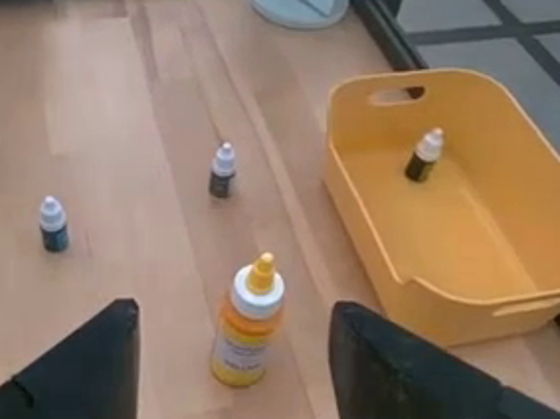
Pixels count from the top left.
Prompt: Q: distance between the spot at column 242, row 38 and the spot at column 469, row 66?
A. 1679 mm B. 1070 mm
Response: A.

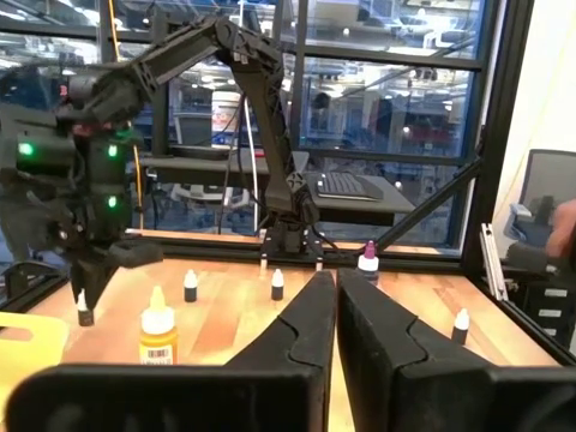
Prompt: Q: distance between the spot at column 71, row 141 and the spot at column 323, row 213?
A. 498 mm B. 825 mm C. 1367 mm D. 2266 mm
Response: B.

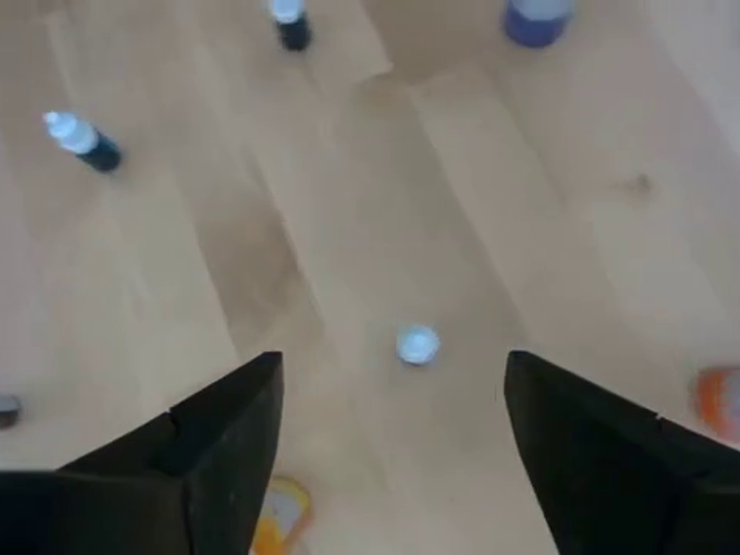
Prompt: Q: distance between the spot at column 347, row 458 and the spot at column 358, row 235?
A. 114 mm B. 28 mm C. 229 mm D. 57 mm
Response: A.

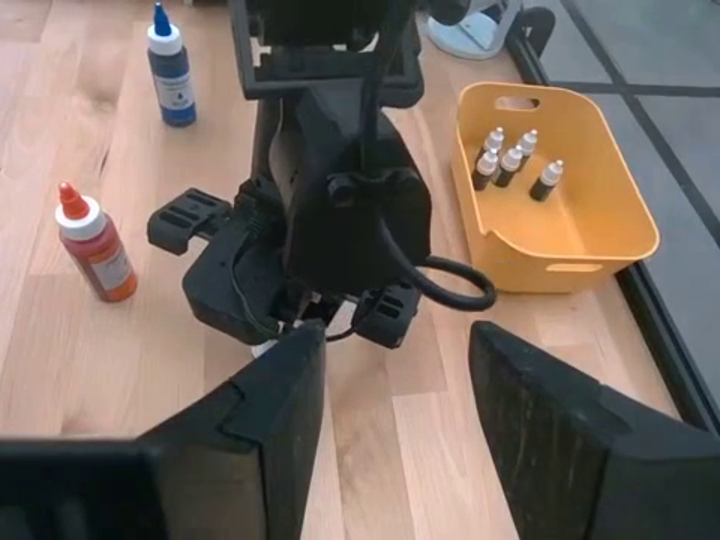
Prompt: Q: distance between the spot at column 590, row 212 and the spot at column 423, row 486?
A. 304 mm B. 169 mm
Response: A.

